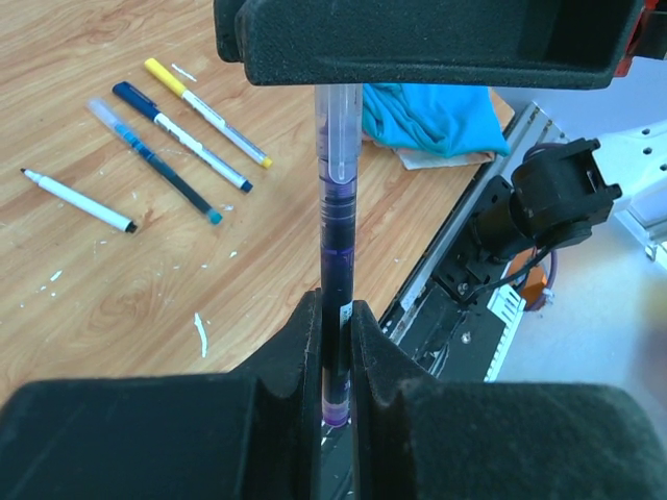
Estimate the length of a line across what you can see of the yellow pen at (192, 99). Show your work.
True size ≈ 14.3 cm
Opposite edges: (146, 60), (270, 166)
Apparent size = √((270 − 146)² + (166 − 60)²) = 163 px
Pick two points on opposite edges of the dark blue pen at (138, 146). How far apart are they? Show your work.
True size ≈ 14.4 cm
Opposite edges: (91, 100), (217, 223)
Apparent size = √((217 − 91)² + (223 − 100)²) = 176 px
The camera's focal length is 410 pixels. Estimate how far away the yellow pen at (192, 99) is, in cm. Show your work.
Depth = focal length × true size / apparent size = 410 × 14.3 / 163 = 36.0 cm
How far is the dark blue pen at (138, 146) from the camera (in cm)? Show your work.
Depth = focal length × true size / apparent size = 410 × 14.4 / 176 = 33.5 cm
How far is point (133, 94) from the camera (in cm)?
34.3
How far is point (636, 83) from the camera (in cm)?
56.6
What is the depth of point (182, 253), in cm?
32.4
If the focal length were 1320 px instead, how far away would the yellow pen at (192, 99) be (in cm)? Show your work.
Depth = focal length × true size / apparent size = 1320 × 14.3 / 163 = 115.8 cm
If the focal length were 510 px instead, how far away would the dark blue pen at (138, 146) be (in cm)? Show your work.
Depth = focal length × true size / apparent size = 510 × 14.4 / 176 = 41.7 cm
